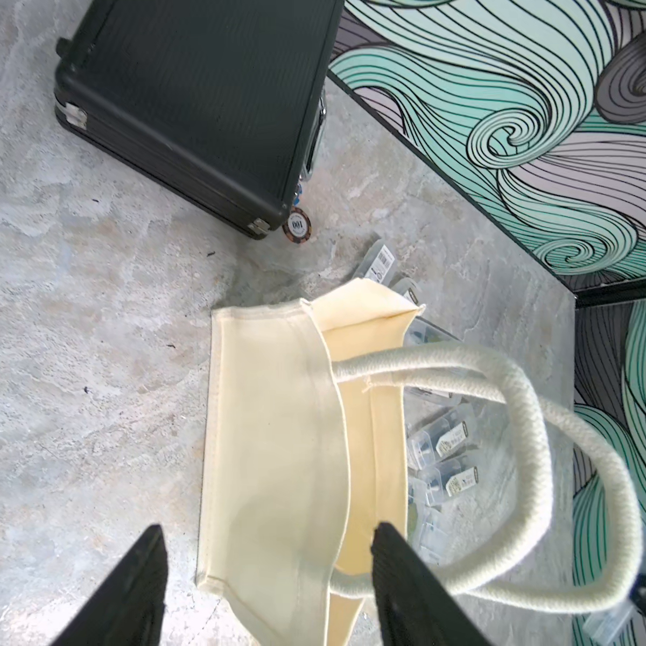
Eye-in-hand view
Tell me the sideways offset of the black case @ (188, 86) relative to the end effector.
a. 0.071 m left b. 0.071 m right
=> a
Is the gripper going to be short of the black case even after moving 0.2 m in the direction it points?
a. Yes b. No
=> a
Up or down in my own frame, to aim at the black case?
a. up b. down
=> a
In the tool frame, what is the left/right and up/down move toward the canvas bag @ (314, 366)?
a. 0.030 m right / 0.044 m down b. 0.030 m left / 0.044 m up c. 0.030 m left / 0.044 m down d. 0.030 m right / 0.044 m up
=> a
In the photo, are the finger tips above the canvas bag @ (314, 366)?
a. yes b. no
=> b
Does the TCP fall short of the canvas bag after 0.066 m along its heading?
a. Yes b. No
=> a
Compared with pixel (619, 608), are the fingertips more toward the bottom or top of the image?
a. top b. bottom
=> a
